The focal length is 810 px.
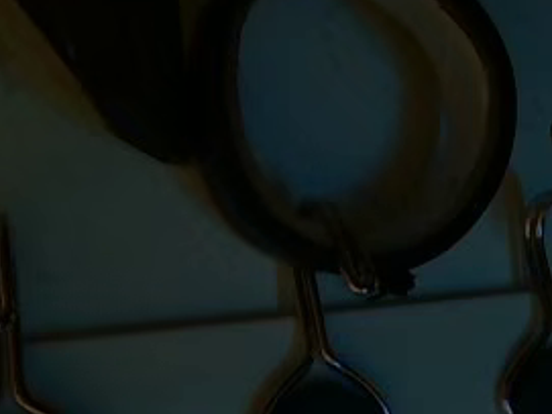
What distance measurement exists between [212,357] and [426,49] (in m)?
0.06

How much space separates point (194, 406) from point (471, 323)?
43 millimetres

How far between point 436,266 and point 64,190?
0.175 feet

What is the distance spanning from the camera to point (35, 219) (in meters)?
0.10

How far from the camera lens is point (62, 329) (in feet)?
0.33

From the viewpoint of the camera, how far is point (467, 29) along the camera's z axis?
12.2 centimetres

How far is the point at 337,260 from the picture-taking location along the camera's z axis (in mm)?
106

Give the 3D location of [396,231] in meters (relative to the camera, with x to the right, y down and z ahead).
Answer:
(0.017, 0.003, 0.111)

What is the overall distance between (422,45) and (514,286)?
0.04m

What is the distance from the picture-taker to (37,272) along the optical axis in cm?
9.8

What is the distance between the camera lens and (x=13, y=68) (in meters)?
0.10

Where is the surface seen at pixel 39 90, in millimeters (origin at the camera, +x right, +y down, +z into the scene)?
(-28, -14, 99)

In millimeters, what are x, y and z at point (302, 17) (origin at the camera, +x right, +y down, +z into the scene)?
(4, -26, 113)

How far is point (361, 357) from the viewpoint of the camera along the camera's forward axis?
0.368 ft

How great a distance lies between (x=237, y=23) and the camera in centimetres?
10.9

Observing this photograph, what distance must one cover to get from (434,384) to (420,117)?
3.9 centimetres

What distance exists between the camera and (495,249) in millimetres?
121

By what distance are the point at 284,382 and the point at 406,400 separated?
19 millimetres
